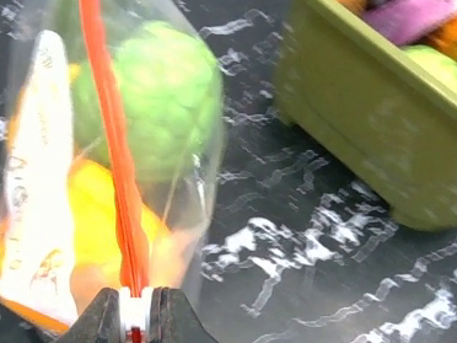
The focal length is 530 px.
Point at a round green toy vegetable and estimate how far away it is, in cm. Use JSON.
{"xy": [451, 68], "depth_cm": 41.8}
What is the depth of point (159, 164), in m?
0.19
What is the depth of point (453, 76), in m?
0.41
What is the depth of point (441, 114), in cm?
35.7
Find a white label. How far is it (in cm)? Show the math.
Pixel: (38, 218)
Opposite edges: (4, 178), (67, 177)
Size in the image = √((67 - 4)² + (178 - 177)²) = 63 px
Actual size ≈ 2.2 cm
Distance = focal length · actual size / size in the image = 530 · 2.2 / 63 = 18.5 cm
